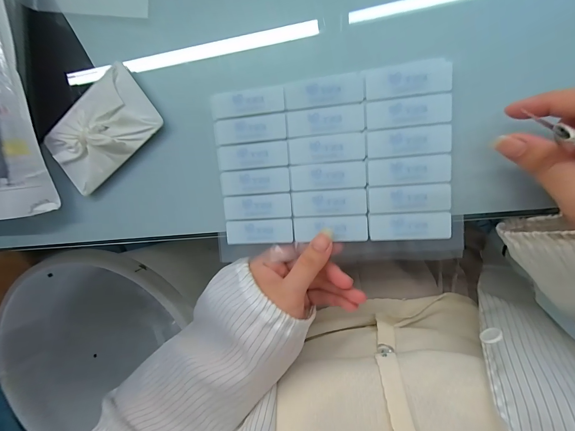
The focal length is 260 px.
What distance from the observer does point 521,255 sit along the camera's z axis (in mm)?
190

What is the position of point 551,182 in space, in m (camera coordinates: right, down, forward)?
(0.159, -0.020, 0.157)

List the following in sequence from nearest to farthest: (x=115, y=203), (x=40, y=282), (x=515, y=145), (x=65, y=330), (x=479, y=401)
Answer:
(x=515, y=145) → (x=479, y=401) → (x=115, y=203) → (x=40, y=282) → (x=65, y=330)

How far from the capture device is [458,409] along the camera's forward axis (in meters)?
0.186

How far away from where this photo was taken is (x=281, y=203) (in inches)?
8.78

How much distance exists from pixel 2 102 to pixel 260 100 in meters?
0.233

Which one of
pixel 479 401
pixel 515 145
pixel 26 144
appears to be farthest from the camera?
pixel 26 144

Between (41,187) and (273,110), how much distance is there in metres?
0.228

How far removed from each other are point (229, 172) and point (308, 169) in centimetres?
6.9

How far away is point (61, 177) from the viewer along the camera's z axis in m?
0.251

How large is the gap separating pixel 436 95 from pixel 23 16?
1.177 feet

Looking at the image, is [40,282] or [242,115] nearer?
[242,115]

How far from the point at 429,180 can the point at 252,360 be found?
0.624 feet

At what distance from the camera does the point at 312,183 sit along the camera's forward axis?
0.711 ft

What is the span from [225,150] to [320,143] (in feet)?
0.269

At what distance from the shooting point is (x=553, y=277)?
176 millimetres

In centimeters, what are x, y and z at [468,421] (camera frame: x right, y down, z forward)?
(12.5, 14.2, 17.9)

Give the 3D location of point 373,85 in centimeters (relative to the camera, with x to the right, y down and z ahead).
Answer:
(6.5, -9.9, 19.7)

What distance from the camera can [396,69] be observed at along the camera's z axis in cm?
19.4

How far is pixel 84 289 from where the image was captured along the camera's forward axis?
671 millimetres

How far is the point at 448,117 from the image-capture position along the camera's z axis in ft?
0.632

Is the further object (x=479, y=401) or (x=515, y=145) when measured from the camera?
(x=479, y=401)
